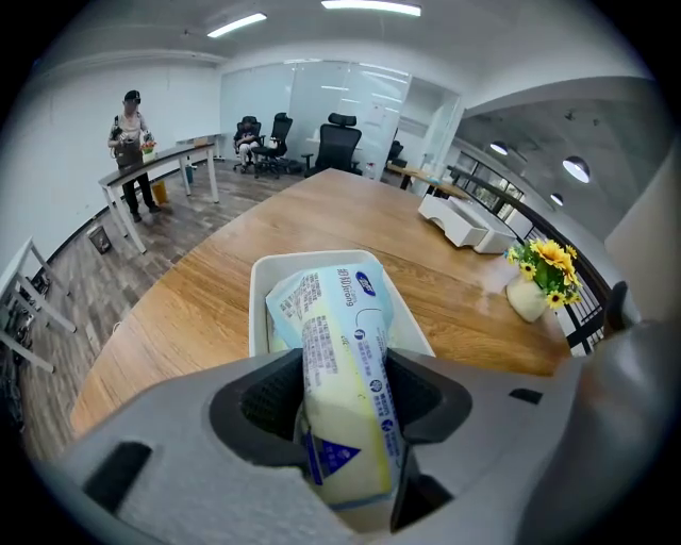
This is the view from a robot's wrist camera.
| the point at (411, 296) depth from viewpoint | 8.6 in |
| distant one of the point at (362, 125), the point at (348, 199) | The point at (362, 125) |
| distance from camera to the point at (248, 291) | 7.1 in |
| shallower of the point at (483, 221) and the point at (441, 147) | The point at (483, 221) |
| camera depth of the point at (383, 213) | 16.0 in |
| straight-line distance the point at (362, 125) to the point at (348, 199) | 130.2 in |
